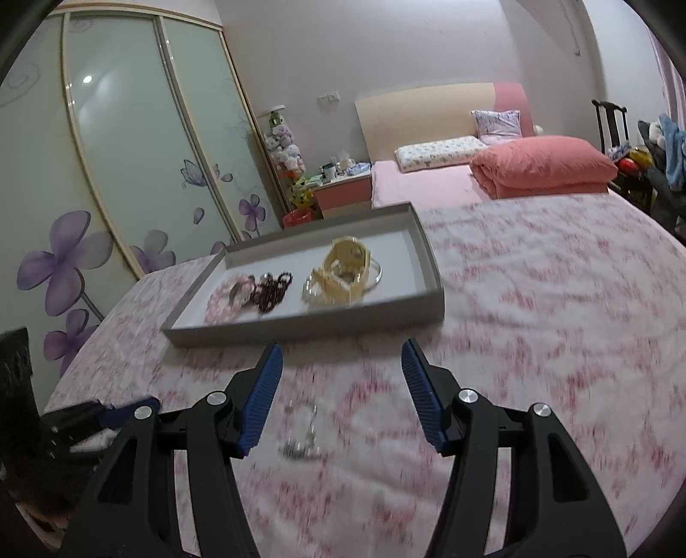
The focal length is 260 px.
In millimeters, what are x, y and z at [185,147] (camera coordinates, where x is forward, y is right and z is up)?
(1232, -938, 785)

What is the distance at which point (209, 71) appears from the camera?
52.73 inches

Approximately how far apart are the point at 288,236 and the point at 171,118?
1.439m

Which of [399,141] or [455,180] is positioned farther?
[399,141]

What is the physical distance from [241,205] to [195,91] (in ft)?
3.059

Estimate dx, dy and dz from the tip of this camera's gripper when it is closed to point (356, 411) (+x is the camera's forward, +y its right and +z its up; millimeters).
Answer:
(42, 9, -57)

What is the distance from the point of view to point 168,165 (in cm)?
111.2

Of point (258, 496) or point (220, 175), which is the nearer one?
point (258, 496)

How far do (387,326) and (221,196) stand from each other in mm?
1629

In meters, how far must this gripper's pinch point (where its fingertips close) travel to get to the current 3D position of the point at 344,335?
0.107

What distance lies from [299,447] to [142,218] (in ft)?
4.162

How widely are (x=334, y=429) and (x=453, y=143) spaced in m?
2.003

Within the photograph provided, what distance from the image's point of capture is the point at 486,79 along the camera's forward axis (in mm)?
1460

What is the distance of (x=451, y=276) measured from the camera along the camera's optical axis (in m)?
0.258

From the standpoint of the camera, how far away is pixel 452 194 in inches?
46.62

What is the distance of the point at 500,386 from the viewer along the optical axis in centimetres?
14.8

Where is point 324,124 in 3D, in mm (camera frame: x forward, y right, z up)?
(1937, -153, 1286)

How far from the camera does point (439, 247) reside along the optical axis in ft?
1.009

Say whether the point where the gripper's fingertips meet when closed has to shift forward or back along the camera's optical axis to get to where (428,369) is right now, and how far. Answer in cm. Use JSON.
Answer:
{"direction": "back", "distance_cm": 3.6}

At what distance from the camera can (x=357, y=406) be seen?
174 mm

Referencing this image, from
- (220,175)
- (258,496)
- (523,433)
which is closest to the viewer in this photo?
(523,433)

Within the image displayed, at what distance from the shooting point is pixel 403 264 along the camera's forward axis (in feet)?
0.975

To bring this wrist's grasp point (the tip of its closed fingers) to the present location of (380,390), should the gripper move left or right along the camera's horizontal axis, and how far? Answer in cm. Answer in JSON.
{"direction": "right", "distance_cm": 2.6}

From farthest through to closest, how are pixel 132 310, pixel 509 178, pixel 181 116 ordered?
pixel 181 116
pixel 509 178
pixel 132 310

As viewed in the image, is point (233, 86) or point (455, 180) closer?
point (455, 180)

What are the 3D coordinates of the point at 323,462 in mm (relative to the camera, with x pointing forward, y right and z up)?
(143, -13, -120)

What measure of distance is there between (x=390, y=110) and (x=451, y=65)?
69.5 centimetres
